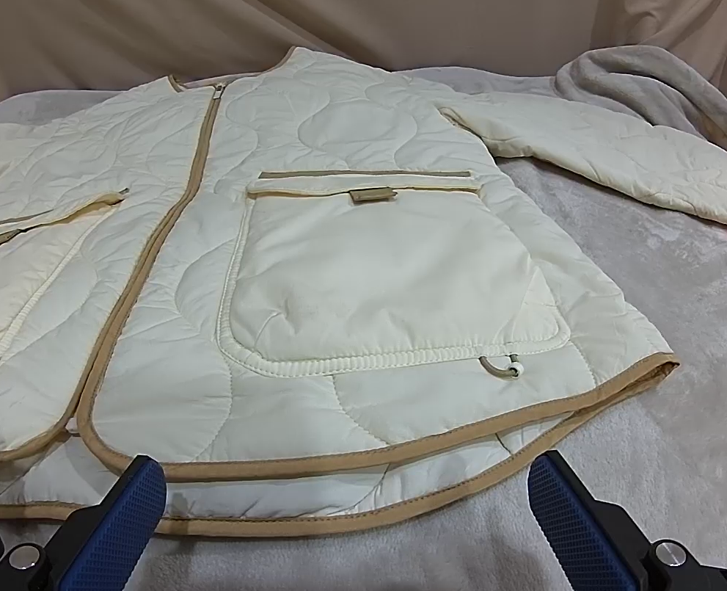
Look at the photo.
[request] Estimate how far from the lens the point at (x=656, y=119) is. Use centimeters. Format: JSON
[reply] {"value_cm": 47.0}
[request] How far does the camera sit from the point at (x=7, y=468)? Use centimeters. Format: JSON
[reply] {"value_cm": 12.0}
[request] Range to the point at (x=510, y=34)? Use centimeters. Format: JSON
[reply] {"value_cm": 58.0}
